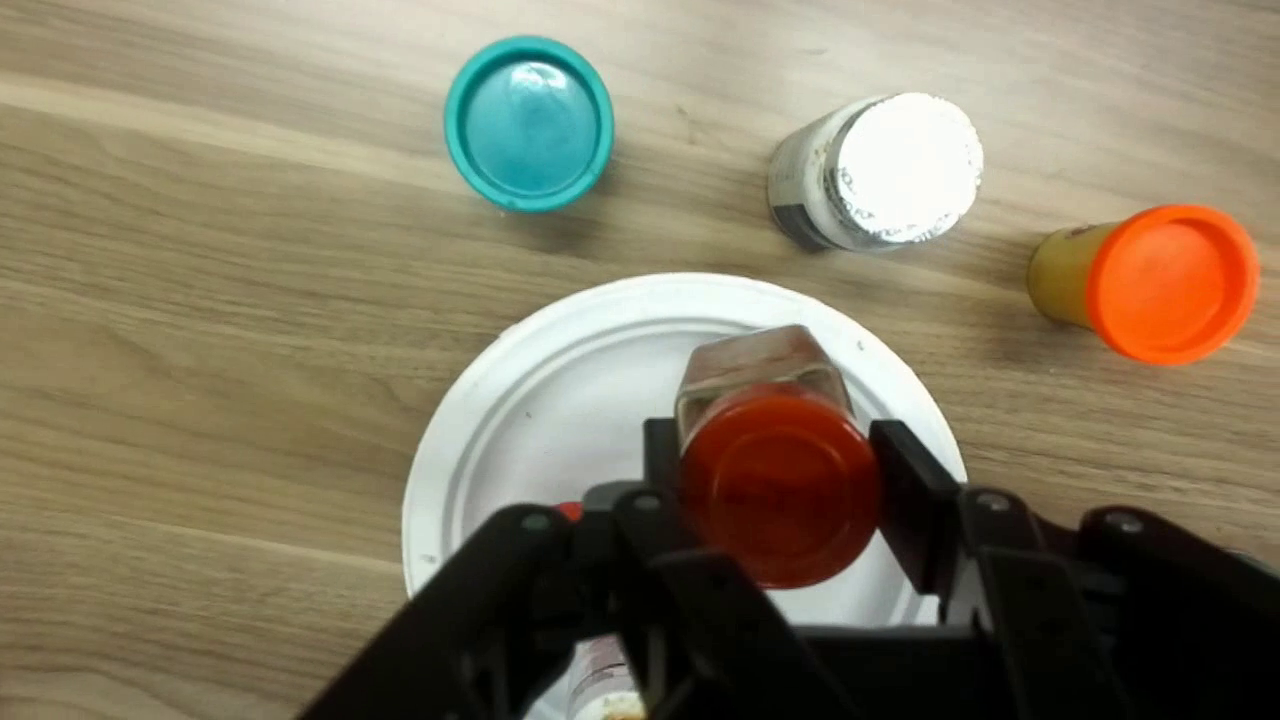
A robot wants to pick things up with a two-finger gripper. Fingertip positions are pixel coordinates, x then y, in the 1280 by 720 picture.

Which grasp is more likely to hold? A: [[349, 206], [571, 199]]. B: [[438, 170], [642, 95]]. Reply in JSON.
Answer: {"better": "B", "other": "finger_hits_object"}

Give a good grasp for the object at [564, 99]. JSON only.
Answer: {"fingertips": [[466, 214], [617, 58]]}

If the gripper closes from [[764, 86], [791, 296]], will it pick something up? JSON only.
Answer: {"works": false, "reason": "slips"}

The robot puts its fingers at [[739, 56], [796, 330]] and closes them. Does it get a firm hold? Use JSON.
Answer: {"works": false, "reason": "slips"}

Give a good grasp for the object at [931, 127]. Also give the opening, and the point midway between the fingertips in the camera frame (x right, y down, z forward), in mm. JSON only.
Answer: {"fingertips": [[848, 68], [879, 278]], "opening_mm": 64, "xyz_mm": [68, -58, 225]}

